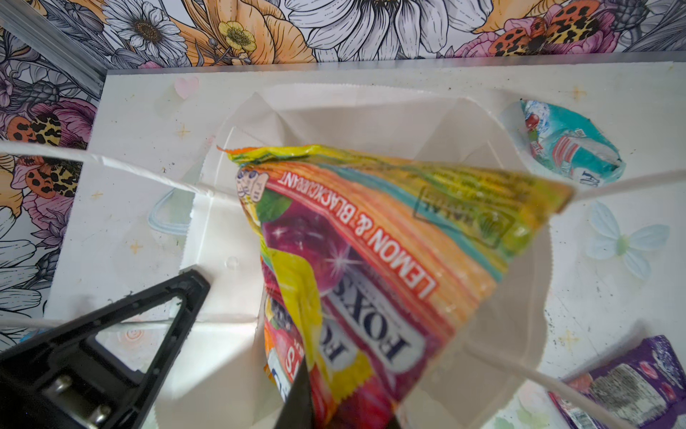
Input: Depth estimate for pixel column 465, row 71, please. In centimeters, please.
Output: 42.7 cm
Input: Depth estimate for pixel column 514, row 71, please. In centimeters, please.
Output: 41.8 cm
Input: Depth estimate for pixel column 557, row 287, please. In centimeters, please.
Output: 34.9 cm
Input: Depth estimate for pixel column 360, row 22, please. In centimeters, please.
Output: 40.1 cm
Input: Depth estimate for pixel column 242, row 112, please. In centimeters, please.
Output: 14.5 cm
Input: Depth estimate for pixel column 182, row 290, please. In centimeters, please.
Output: 13.9 cm
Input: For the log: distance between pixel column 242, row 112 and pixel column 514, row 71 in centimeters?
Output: 49.4 cm
